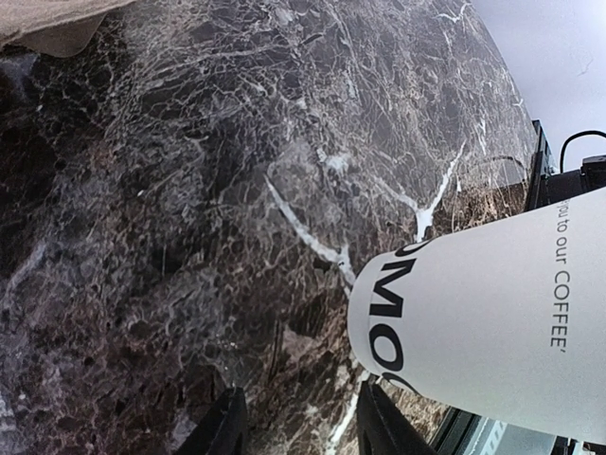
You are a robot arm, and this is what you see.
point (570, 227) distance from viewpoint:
2.5 inches
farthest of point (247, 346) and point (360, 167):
point (360, 167)
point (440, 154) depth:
7.8 inches
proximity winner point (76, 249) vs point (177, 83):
point (76, 249)
